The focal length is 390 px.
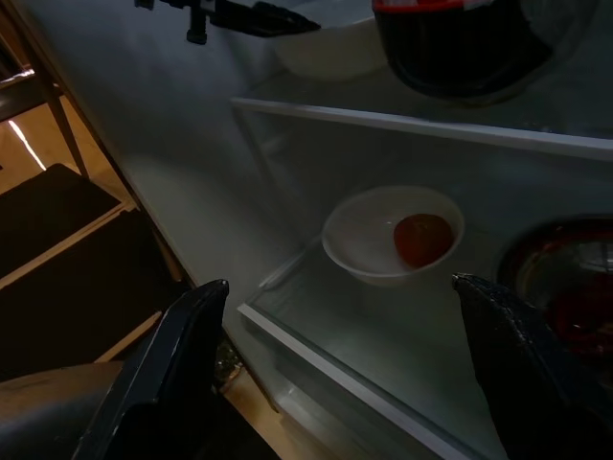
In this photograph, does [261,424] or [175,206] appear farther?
[261,424]

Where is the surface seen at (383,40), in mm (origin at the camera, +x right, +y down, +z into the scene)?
(51, -123, 257)

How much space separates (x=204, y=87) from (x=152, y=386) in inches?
16.06

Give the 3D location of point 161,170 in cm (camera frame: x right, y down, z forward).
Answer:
(-16.0, -6.1, 42.5)

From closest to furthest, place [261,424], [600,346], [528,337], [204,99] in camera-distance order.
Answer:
1. [528,337]
2. [600,346]
3. [204,99]
4. [261,424]

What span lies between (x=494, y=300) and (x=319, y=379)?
0.388 m

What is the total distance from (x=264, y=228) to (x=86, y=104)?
0.267 meters

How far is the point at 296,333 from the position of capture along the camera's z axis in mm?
492

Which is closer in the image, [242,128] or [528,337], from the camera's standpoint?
[528,337]

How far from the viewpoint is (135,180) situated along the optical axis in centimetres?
41.2

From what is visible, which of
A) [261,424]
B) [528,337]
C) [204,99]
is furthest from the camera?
[261,424]

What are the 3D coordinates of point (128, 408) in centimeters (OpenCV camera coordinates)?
(-2.9, 3.0, 6.3)

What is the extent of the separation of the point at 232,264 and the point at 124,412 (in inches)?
18.80

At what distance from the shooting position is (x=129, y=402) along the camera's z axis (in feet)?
0.211

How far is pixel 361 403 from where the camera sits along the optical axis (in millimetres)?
381

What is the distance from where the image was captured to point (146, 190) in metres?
0.422

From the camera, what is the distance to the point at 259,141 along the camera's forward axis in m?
0.497

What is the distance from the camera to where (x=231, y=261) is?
0.531 meters

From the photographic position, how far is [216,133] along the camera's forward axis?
0.452 meters

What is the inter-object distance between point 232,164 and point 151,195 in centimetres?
10.5

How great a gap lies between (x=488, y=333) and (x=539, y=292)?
0.344 m

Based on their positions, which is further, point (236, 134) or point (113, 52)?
point (236, 134)

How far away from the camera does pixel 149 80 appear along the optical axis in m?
0.385
